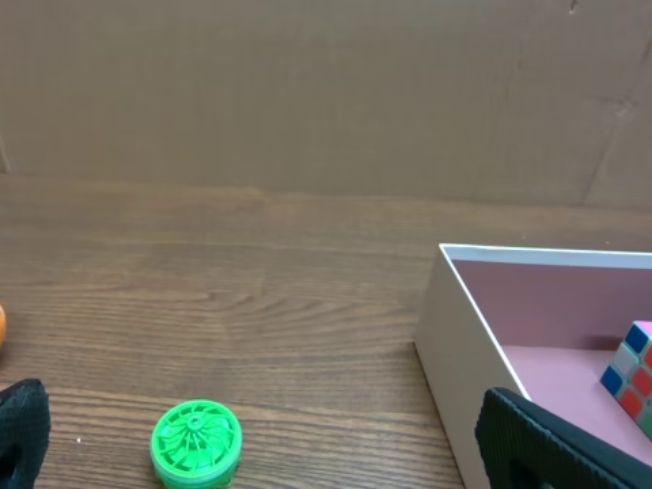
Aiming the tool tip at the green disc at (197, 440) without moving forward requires 3.8 centimetres left and 13.1 centimetres down.
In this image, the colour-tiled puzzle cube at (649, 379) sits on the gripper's right.
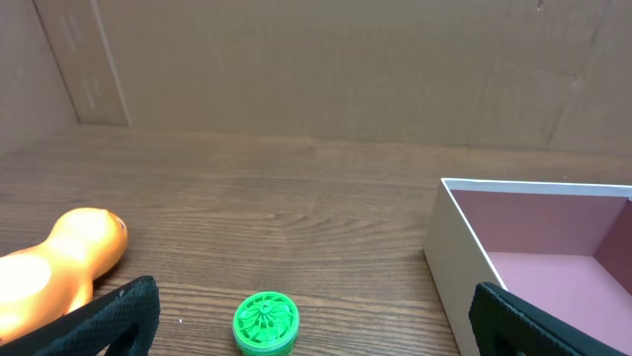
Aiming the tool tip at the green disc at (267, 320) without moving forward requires 3.8 centimetres left and 13.1 centimetres down.
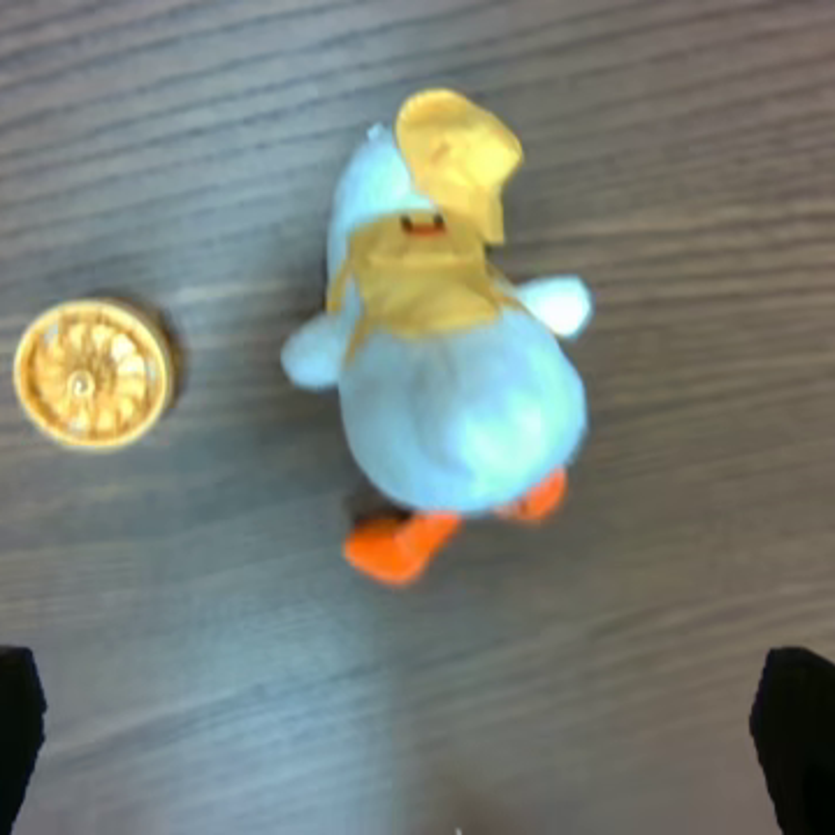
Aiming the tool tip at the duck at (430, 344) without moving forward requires 1.2 centimetres right and 0.0 centimetres up.
